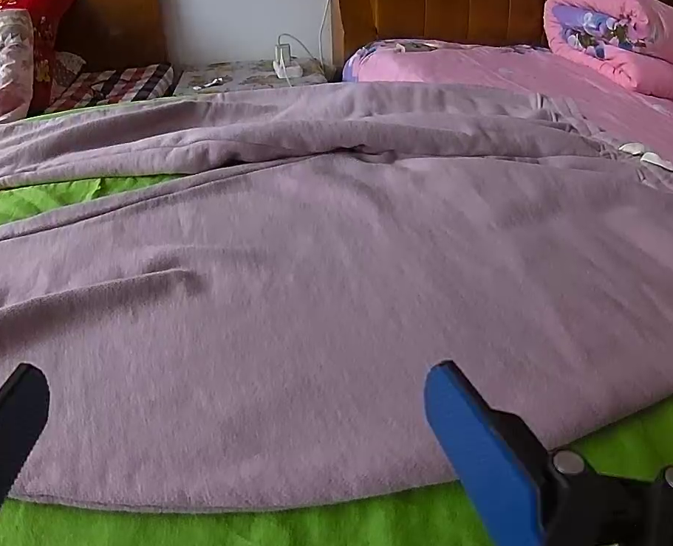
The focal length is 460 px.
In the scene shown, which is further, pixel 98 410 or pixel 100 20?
pixel 100 20

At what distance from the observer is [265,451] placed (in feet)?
0.50

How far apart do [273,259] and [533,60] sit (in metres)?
1.37

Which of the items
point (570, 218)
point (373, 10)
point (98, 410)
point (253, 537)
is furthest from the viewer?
point (373, 10)

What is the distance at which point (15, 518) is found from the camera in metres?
0.12

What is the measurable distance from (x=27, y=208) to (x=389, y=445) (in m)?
0.27

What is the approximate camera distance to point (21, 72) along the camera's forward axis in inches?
35.50

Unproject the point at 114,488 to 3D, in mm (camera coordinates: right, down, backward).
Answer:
(-73, 78, -133)

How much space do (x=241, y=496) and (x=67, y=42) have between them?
5.554ft

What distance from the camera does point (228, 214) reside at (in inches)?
10.30

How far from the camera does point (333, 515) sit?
0.14 metres

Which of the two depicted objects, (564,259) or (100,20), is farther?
(100,20)

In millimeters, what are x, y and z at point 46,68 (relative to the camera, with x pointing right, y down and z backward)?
(-832, -610, -1051)

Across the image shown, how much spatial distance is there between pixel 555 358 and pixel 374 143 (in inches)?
8.27

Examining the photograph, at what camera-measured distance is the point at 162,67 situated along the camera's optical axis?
1359 mm

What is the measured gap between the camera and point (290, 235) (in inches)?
9.77

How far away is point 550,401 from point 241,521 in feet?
0.41

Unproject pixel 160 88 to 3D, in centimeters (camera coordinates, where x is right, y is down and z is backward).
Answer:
(-51.0, -55.4, -121.6)

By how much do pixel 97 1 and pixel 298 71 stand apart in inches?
29.88

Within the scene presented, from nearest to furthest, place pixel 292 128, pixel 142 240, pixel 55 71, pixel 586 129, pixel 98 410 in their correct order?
pixel 98 410, pixel 142 240, pixel 292 128, pixel 586 129, pixel 55 71

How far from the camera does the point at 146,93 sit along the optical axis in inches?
45.12

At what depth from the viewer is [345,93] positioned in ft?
1.47

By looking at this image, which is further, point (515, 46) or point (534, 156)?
point (515, 46)
